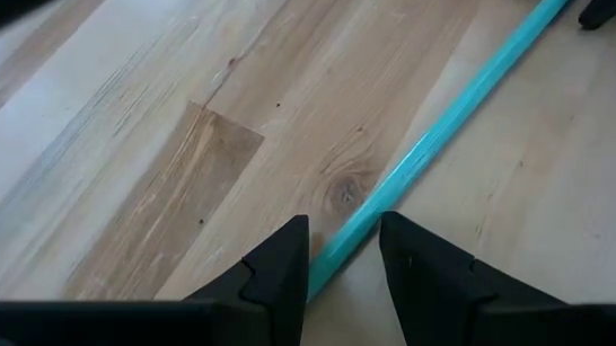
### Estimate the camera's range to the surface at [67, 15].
approx. 19 centimetres

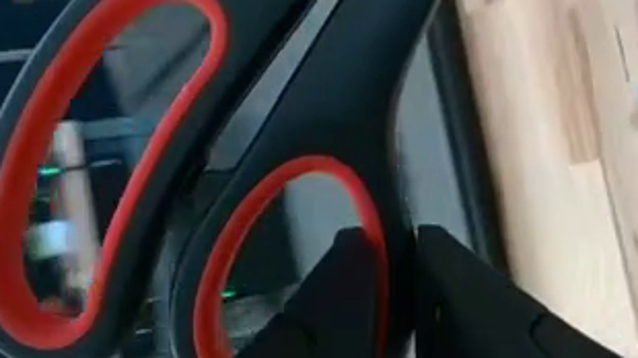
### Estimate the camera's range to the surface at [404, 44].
approx. 11 centimetres

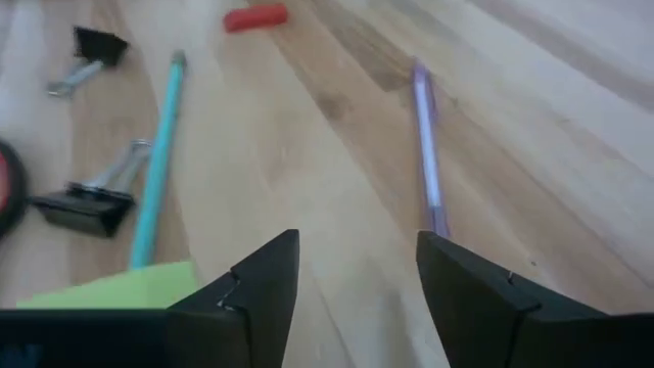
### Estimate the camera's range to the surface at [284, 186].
approx. 16 centimetres

